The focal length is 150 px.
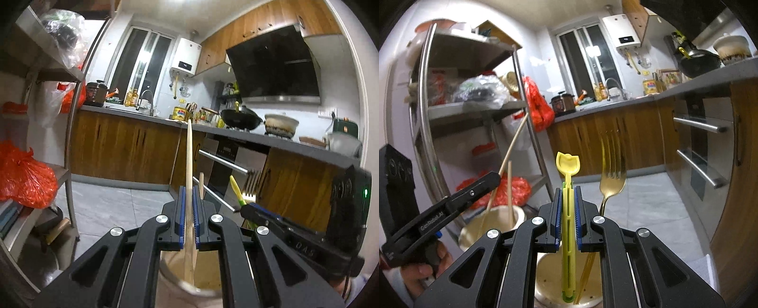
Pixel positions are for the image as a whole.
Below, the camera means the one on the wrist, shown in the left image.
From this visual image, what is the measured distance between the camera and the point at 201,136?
3.793 ft

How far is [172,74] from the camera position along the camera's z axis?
6.064 feet

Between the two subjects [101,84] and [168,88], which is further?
[168,88]

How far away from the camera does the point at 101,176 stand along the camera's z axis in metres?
1.296

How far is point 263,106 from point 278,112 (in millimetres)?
209

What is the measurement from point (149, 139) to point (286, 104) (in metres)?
1.347

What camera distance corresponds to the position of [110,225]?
83.8cm

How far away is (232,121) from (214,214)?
44.12 inches

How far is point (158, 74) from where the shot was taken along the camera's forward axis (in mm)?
1908

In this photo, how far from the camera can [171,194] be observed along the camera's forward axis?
1543 mm

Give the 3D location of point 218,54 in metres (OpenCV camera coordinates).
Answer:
(0.355, -1.163, 1.357)

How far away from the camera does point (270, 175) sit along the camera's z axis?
566 mm

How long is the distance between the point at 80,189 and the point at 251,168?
4.735ft

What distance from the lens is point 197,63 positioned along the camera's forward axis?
1.794m

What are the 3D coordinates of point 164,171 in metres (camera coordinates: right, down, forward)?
(-0.249, 0.165, 1.566)

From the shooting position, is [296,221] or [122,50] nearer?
[296,221]

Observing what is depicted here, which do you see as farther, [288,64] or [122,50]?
[122,50]
